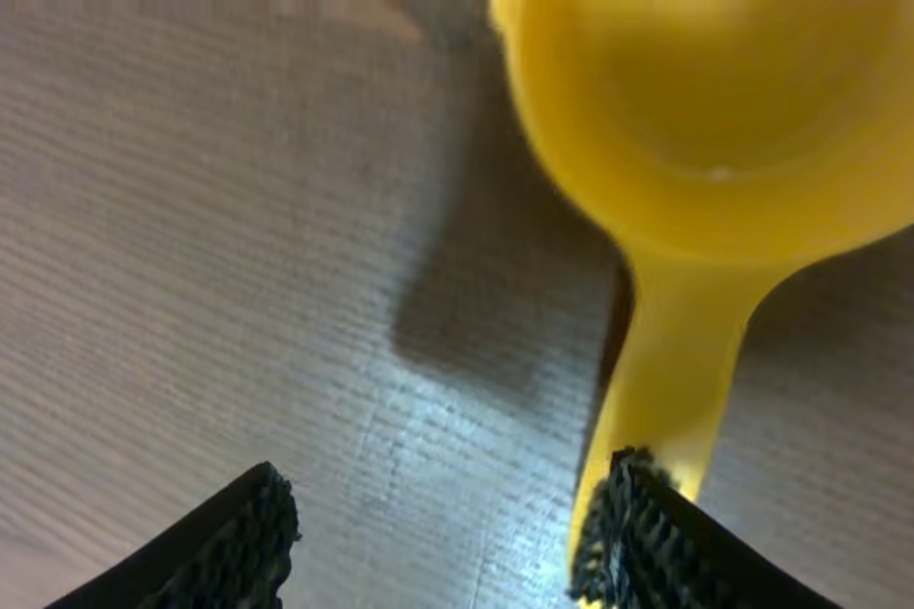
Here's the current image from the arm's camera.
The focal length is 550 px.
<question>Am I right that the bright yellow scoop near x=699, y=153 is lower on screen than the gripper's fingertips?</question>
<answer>No.</answer>
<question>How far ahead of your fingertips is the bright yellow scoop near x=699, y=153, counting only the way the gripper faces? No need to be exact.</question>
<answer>Estimated 1 in.</answer>
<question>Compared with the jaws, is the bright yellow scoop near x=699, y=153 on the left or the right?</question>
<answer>Right.</answer>
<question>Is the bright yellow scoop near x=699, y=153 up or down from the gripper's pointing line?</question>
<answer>Move the gripper up.</answer>
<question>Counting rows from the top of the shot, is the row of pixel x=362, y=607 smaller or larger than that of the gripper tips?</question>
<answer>The row number is larger for pixel x=362, y=607.</answer>
